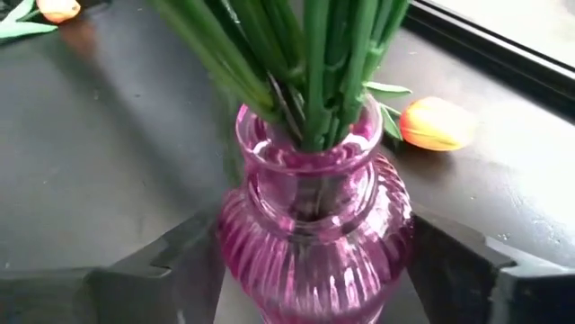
To line up on the orange tulip near <436, 123>, the camera view shows the gripper should go up.
The lateral offset of the pink vase near <314, 234> from the gripper fingertips is 5 millimeters left.
Moving straight along its axis, the tool tip reaches the level of the orange tulip near <436, 123> after 92 millimeters.
Compared with the jaws, the orange tulip near <436, 123> is off to the right.
